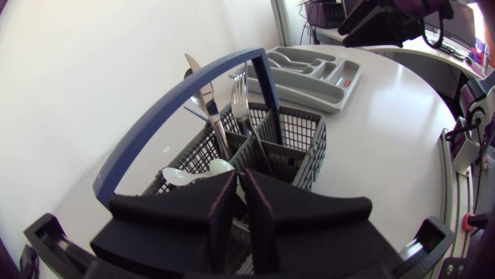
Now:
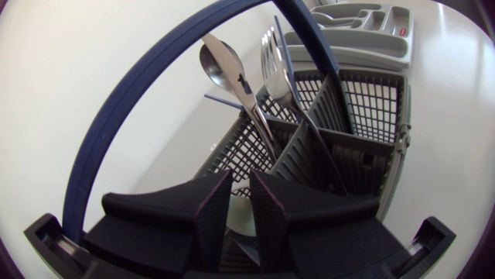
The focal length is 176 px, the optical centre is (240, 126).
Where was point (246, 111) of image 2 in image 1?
[210, 123]
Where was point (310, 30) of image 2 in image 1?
[266, 81]
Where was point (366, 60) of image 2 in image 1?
[306, 102]
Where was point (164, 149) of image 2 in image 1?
[116, 145]
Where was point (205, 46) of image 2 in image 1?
[190, 70]
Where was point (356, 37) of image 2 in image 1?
[303, 82]
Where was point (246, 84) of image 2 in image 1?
[215, 104]
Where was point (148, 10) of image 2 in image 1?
[136, 9]
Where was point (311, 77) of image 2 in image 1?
[259, 108]
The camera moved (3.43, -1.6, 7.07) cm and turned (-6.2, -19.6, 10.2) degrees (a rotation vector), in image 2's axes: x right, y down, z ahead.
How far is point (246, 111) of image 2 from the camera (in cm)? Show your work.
Match in image 1: (210, 123)
Lens distortion: small
Without the rotation = (210, 123) rotated by (6.2, 19.6, -10.2) degrees = (269, 104)
Disparity in x = 269 - 246 = 23 px
Pixels from centre = 269 - 240 = 29 px
Depth = (focal length * move right - pixels from centre * move ahead) / disparity = (176 * 3.43 - 29 * 7.07) / 23 = (603.68 - 205.03) / 23 = 398.65 / 23 = 17.3 cm
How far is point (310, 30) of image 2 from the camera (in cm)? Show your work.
Match in image 1: (266, 81)
Lens distortion: too large to triangulate
Depth ≈ 10.5 cm
